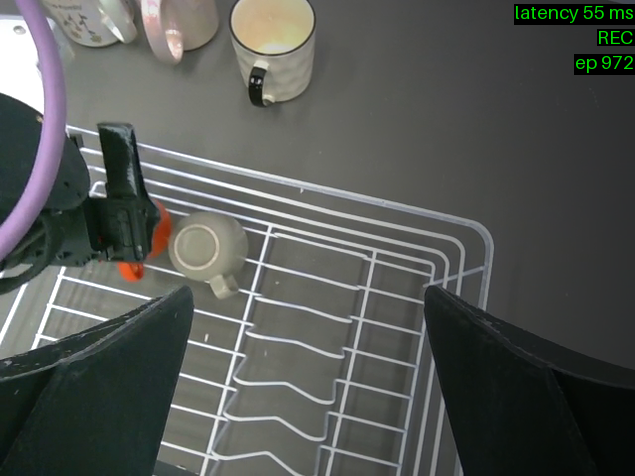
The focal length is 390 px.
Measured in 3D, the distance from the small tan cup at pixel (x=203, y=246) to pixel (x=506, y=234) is 32.3 centimeters.
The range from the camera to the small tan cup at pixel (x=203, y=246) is 33.3 centimeters.
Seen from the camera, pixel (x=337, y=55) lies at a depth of 48.3 centimeters.
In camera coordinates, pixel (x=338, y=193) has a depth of 42.1 centimeters.
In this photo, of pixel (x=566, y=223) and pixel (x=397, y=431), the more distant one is pixel (x=566, y=223).
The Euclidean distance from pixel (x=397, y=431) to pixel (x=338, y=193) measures 24.6 centimeters.
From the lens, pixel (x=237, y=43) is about 38.6 centimeters away.
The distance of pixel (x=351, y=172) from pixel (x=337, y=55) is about 15.9 centimeters.
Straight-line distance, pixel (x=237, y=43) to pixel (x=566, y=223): 40.7 centimeters.
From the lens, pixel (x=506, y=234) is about 43.1 centimeters away.
